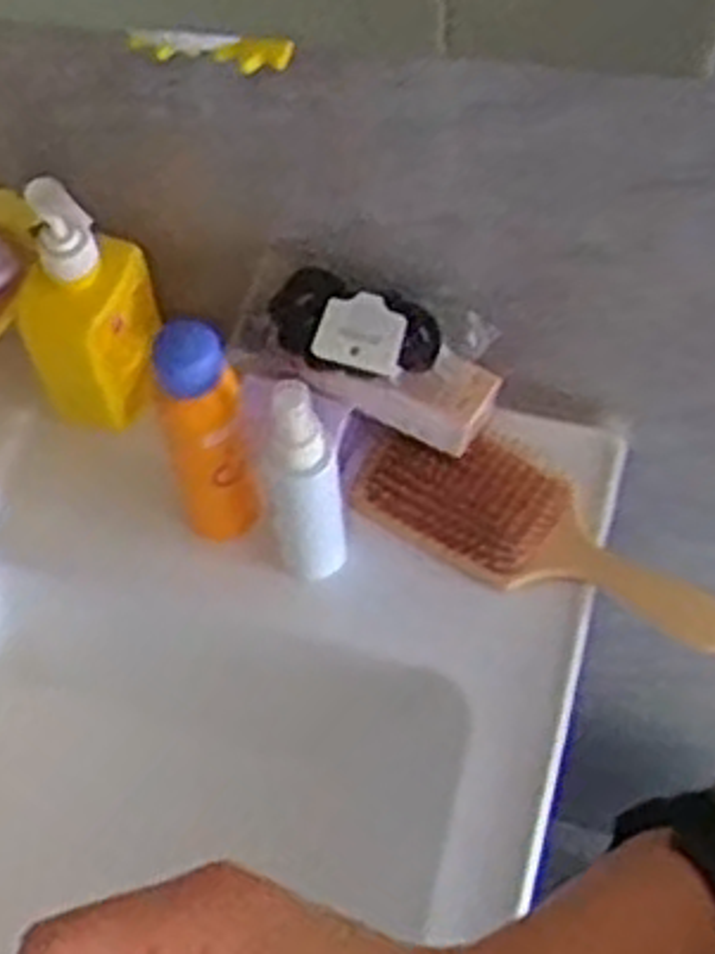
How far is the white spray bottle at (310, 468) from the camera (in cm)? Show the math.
Edge pixels: (292, 380), (314, 581)
Physical span ~ 10.5 cm
Span in the image = sqrt((314 - 292)**2 + (581 - 380)**2) = 202 px
Focal length ~ 1350 px
Distance = focal length * physical span / span in the image = 1350 * 10.5 / 202 = 70.2 cm
